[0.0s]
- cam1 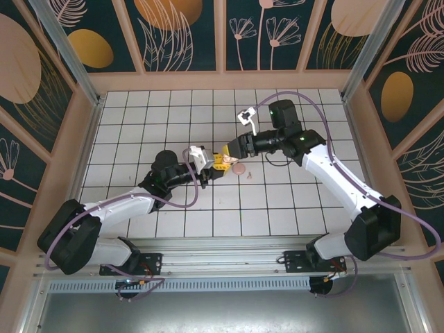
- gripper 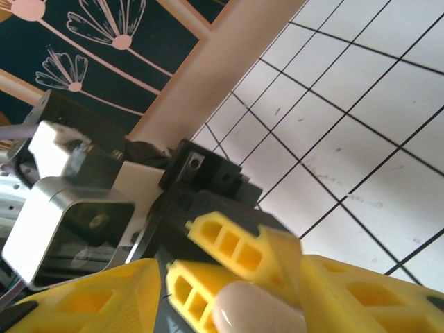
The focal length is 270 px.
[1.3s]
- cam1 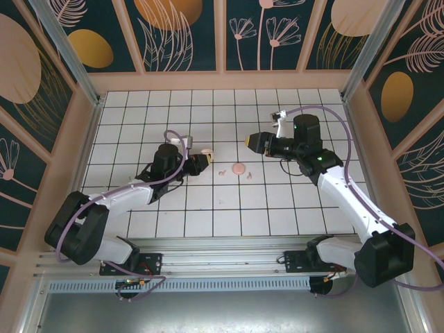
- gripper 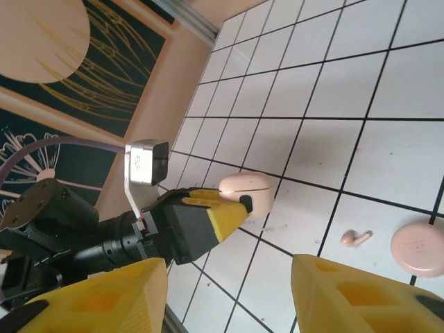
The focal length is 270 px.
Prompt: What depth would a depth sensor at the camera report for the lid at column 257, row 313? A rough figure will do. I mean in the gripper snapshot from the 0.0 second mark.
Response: Roughly 9 centimetres.

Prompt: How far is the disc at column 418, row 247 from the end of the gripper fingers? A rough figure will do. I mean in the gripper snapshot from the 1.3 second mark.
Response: I estimate 24 centimetres.

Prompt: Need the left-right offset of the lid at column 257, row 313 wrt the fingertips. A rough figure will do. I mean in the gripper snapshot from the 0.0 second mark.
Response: Just about 1 centimetre to the right.

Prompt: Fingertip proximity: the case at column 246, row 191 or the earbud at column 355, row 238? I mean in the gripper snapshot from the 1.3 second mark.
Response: Closest is the case.

